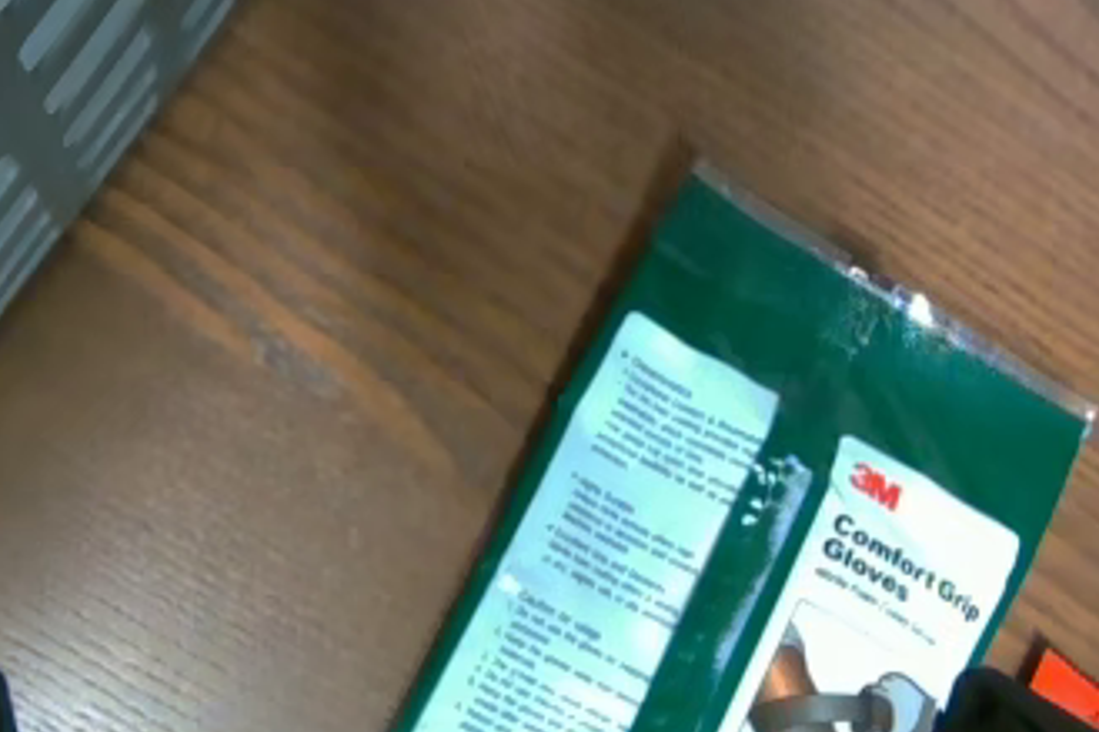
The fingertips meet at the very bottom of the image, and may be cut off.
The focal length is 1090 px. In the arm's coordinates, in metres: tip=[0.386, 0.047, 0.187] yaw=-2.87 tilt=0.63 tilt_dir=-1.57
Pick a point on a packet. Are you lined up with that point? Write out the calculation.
Packet: pixel (743, 586)
Where the gripper would land if lowered straight down: (327, 578)
Error right in the picture ≈ 0.106 m
Error up in the picture ≈ -0.002 m
Picture right, in the arm's axes = (cos(yaw), sin(yaw)) = (cos(-2.87), sin(-2.87)) = (-0.963, -0.268)
Picture up, in the arm's axes = (-sin(yaw), cos(yaw)) = (0.268, -0.963)
Move = error right × picture right + error up × picture up = 0.106 × (-0.963, -0.268) + (-0.002) × (0.268, -0.963) = (-0.103, -0.026) m
Target = tip + move = (0.386, 0.047) + (-0.103, -0.026) = (0.283, 0.021) m
Length of the move = √((-0.103)² + (-0.026)²) = 0.106 m
Lined up (within 0.02 m)? 0.106 ≥ 0.02, so no
